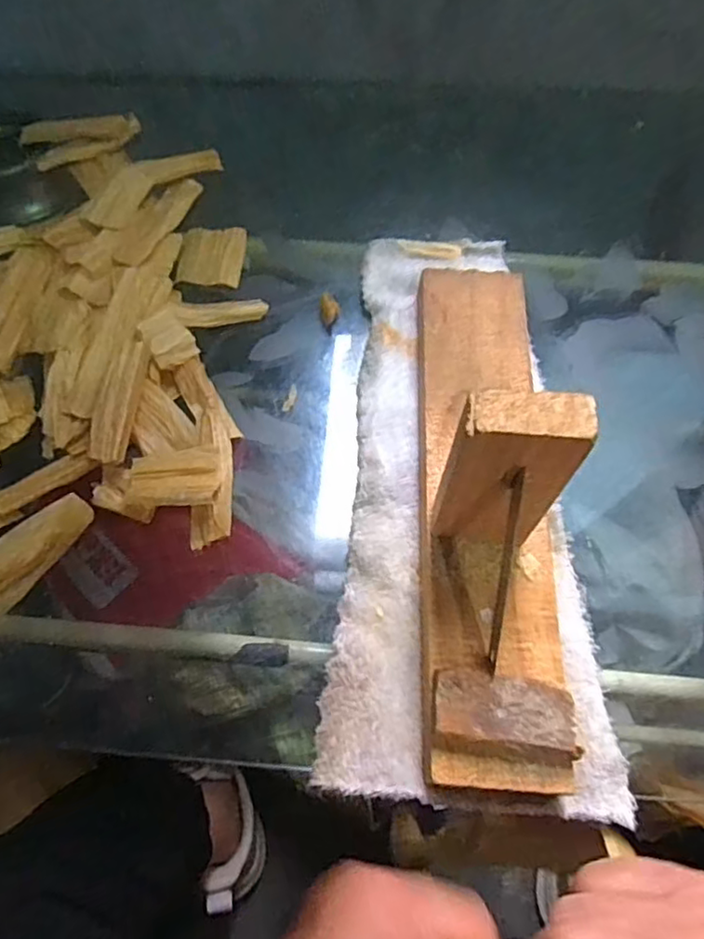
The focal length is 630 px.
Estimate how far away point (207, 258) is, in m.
0.415
